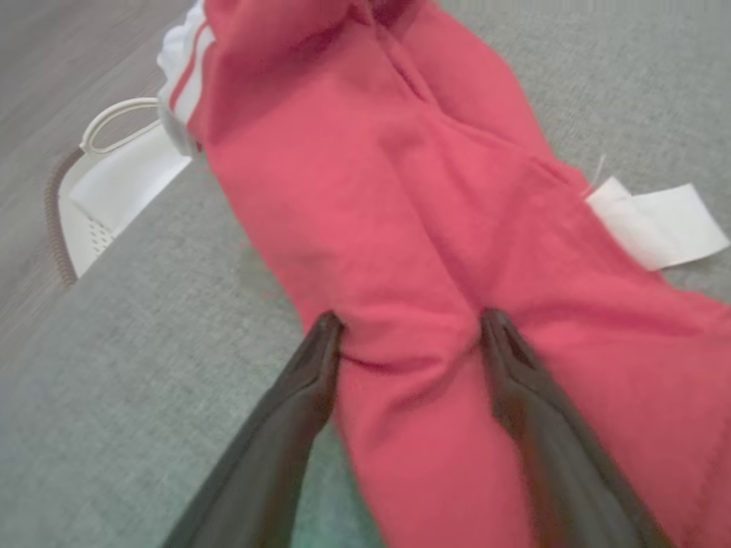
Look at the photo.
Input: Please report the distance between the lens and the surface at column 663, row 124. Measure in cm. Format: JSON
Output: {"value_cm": 13.0}
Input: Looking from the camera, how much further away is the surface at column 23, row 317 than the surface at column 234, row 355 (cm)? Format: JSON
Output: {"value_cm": 48.3}
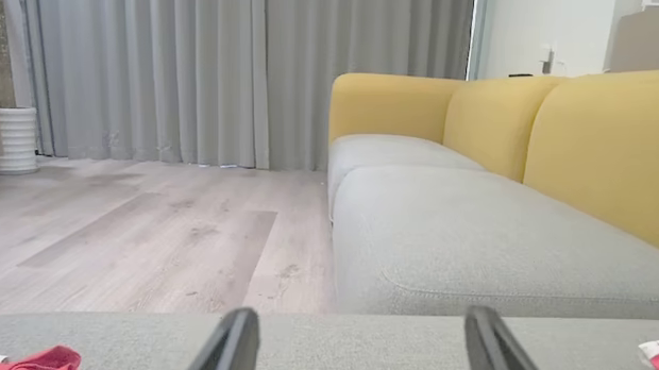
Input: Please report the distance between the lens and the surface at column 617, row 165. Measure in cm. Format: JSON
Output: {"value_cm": 116.9}
